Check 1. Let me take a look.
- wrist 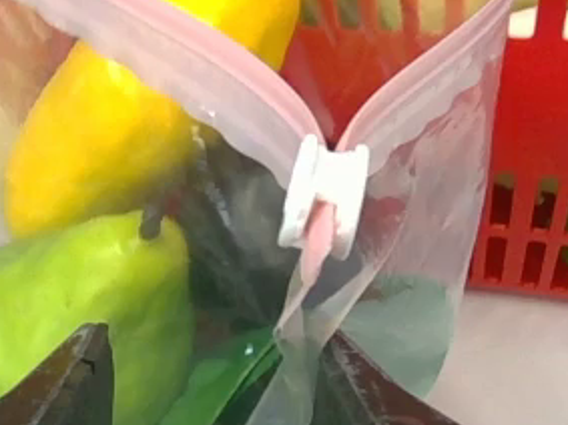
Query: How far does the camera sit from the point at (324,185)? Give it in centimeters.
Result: 16.0 cm
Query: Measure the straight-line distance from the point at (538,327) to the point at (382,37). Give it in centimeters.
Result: 20.7 cm
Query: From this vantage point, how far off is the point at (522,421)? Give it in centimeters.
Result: 42.1 cm
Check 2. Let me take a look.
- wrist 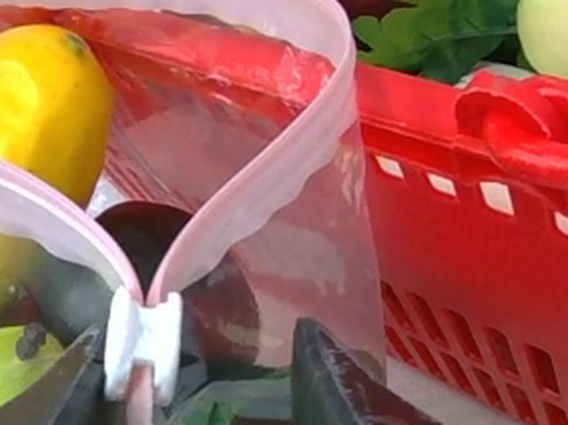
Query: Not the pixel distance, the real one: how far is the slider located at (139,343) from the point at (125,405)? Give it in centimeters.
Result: 1.0 cm
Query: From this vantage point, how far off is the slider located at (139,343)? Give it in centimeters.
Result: 12.9 cm
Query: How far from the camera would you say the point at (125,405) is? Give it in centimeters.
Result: 12.9 cm
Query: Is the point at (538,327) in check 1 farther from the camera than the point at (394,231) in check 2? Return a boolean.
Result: true
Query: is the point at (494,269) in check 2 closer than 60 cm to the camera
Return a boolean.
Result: true
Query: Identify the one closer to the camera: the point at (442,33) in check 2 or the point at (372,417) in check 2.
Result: the point at (372,417) in check 2
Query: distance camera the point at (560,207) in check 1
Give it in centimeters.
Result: 38.8 cm
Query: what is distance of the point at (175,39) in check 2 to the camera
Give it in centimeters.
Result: 21.7 cm
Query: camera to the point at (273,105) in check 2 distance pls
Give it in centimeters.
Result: 20.0 cm
